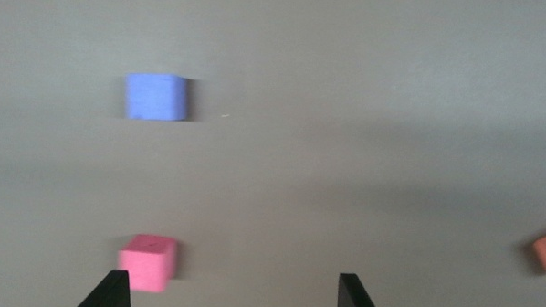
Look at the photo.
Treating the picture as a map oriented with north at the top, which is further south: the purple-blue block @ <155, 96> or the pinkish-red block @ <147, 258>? The pinkish-red block.
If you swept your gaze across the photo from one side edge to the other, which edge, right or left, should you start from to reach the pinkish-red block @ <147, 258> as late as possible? Right.
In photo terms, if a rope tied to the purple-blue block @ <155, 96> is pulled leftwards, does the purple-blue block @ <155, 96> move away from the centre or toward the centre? Away from the centre.
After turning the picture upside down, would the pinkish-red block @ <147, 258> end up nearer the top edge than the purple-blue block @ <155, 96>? Yes.
